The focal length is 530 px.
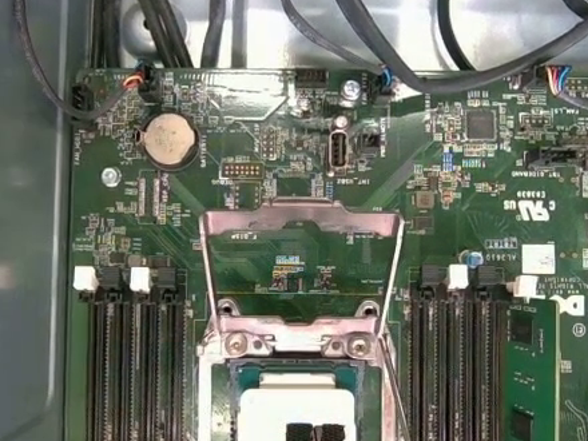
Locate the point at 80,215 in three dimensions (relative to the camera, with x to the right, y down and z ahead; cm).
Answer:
(-8.4, -0.2, 20.8)

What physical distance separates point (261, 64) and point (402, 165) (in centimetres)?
7.4

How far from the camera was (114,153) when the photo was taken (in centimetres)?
21.0

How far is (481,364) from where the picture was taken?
0.201m

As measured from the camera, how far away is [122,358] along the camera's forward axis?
7.93 inches

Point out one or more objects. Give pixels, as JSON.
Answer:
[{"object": "cpu cover", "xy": [302, 211]}]

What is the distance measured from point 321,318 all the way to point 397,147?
0.242 ft

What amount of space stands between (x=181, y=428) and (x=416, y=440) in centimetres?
9.0

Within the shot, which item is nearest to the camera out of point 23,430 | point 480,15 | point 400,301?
point 23,430

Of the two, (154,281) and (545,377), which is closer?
(545,377)

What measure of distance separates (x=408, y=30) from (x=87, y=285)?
0.167 meters

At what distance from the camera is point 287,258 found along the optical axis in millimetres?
207

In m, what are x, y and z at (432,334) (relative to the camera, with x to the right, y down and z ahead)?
(0.053, 0.044, 0.203)

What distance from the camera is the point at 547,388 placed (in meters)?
0.174

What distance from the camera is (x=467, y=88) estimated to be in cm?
20.6

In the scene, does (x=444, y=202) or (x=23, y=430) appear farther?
(x=444, y=202)

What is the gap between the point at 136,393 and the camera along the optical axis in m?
0.201

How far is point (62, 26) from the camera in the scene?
0.206 m
